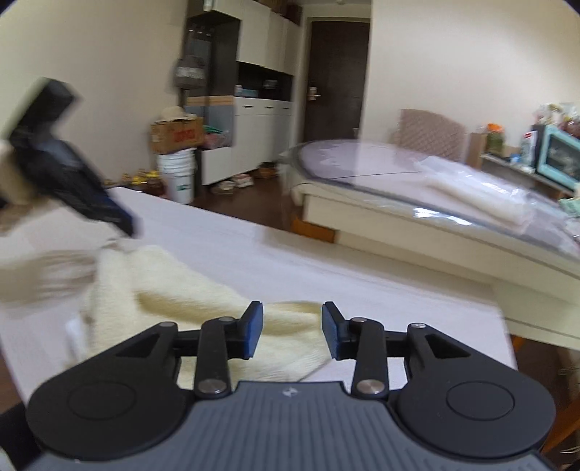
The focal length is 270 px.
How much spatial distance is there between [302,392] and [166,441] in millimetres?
32

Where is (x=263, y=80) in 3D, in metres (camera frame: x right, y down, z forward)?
(-0.304, -1.779, 2.481)

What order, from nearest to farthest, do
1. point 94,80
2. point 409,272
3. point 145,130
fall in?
1. point 409,272
2. point 94,80
3. point 145,130

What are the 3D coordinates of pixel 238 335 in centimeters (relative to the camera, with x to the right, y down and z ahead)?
(-1.9, 3.1, 9.0)

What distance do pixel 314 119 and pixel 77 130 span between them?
106.93 inches

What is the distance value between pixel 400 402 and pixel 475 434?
1.9 centimetres

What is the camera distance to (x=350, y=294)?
10.60 inches

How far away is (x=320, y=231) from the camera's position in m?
0.377

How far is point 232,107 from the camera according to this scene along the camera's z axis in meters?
2.032

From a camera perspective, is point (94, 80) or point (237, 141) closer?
point (94, 80)

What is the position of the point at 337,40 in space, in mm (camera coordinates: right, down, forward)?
(563, -2560, 2577)

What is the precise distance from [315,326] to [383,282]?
0.386 ft

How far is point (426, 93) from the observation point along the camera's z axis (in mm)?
1312

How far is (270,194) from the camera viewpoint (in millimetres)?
2371

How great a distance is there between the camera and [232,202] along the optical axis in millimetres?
2146

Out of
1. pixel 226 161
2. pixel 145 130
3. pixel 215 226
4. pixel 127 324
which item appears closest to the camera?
pixel 127 324

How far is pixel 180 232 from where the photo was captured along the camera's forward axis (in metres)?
0.355

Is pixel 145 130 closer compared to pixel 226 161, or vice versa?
pixel 145 130

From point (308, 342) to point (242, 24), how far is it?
2534 mm

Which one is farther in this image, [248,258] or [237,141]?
[237,141]

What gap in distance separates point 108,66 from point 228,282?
2.017 metres

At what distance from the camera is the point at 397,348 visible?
0.291 ft

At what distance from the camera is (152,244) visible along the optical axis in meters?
0.324
